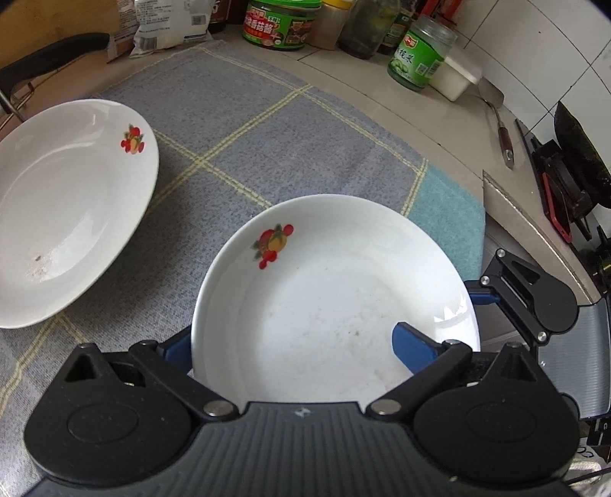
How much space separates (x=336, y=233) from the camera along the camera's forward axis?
0.600 ft

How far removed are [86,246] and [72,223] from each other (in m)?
0.023

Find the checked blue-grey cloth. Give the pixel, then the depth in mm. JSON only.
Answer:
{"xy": [244, 161], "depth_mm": 208}

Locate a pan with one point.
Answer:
(580,152)

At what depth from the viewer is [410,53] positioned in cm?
31.8

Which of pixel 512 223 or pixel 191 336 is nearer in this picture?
pixel 191 336

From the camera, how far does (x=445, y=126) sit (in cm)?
35.1

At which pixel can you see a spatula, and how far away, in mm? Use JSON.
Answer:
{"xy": [500, 126], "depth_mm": 427}

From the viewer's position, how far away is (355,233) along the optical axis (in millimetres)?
186

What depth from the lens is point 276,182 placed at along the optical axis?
8.16 inches

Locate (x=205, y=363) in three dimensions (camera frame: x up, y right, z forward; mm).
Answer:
(-49, -45, 119)

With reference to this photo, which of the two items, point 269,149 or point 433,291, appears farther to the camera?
point 269,149

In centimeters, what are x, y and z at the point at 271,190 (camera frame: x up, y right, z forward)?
(4.8, -2.2, 20.2)

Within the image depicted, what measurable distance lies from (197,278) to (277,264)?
0.048m

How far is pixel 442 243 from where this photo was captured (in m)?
0.234

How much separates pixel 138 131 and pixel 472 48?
0.865 metres

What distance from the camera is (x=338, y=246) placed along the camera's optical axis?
185 mm

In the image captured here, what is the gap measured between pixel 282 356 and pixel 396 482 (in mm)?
121

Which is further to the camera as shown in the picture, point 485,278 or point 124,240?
point 485,278

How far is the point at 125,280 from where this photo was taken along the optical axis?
5.70 inches
